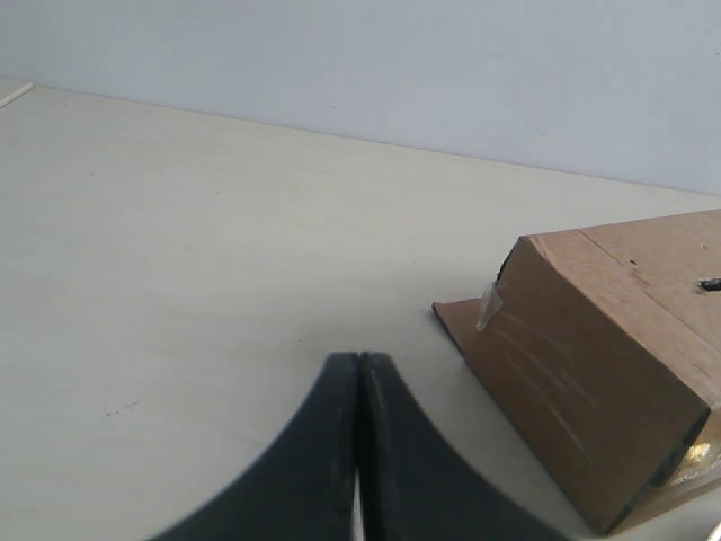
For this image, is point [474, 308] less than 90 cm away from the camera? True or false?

true

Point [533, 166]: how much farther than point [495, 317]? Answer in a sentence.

My estimate is 33.8 cm.

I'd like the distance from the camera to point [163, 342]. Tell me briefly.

About 36.0 cm from the camera.

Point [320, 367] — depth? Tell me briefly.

36.2 cm from the camera.

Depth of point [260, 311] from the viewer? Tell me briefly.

39.8 cm, roughly.

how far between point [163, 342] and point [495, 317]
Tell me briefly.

Estimated: 21.3 cm.

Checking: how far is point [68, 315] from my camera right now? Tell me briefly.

Roughly 36.8 cm.

